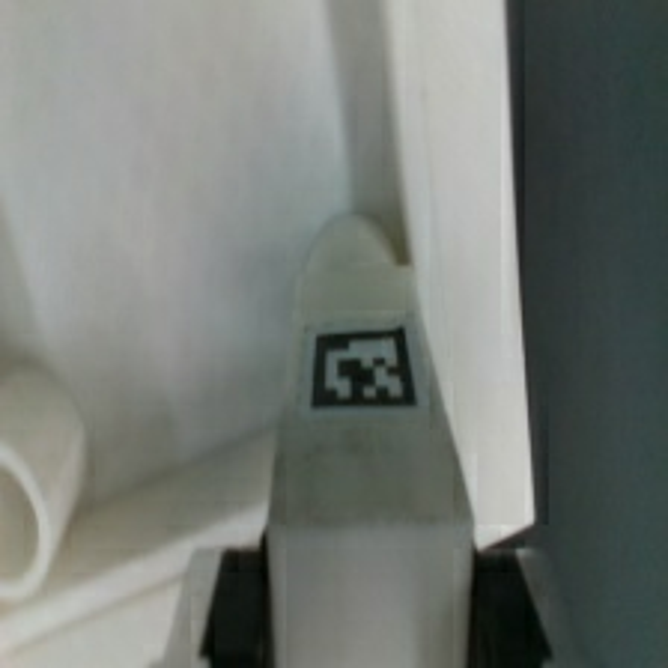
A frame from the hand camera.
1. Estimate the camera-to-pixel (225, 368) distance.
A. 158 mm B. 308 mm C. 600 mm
A. 158 mm
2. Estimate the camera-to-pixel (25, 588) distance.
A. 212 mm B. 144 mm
B. 144 mm
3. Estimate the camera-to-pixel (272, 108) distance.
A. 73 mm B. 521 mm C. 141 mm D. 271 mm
C. 141 mm
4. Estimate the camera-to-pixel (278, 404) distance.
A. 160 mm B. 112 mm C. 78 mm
A. 160 mm
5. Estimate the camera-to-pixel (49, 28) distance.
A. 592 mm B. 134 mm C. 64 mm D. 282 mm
B. 134 mm
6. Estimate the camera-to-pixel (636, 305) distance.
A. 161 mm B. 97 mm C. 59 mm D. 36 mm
A. 161 mm
